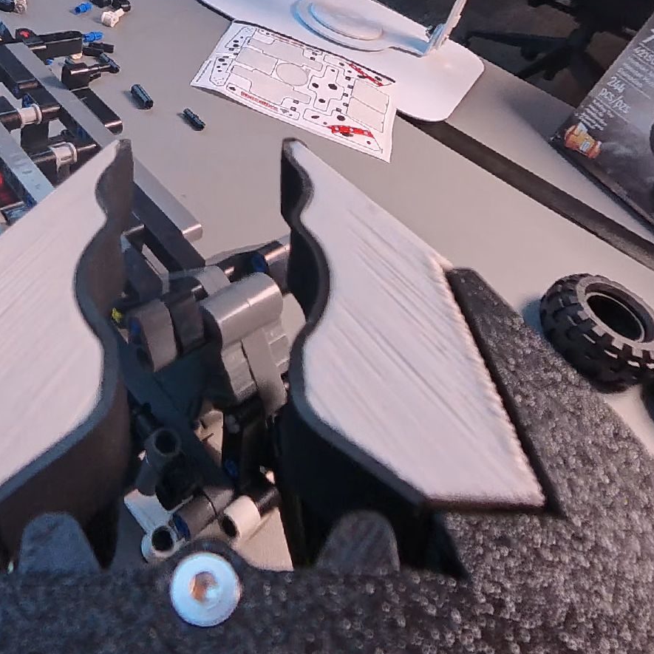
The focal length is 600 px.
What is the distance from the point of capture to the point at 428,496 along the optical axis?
71 mm

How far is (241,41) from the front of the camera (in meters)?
0.391

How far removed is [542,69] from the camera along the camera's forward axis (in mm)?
2138

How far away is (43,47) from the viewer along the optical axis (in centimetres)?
20.3

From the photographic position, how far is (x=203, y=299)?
0.147 meters

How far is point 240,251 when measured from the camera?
168 mm

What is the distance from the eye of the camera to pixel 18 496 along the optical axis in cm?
6.3
